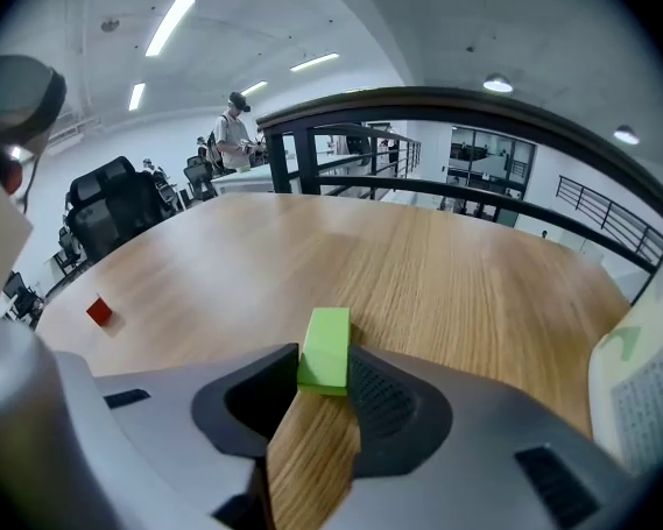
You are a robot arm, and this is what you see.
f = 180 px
[request] Is it more than 600 cm from the camera to the spot at pixel (x=390, y=199)?
[reply] no
[request] Depth-wise, the spot at pixel (x=471, y=290) or the spot at pixel (x=180, y=265): which comes first?
[reply] the spot at pixel (x=471, y=290)
[request] Is the spot at pixel (x=166, y=297) more remote from the camera than the spot at pixel (x=241, y=169)?
[reply] no
[request] Is the spot at pixel (x=242, y=371) in excess of 10 cm from the lens?
[reply] no
[request] Need depth of the spot at pixel (x=382, y=311) from the camera. Round it.
[reply] ~15 cm
[request] Measure the straight-line distance from the spot at pixel (x=241, y=169) to the spot at pixel (x=242, y=371). Round it.
[reply] ~171 cm
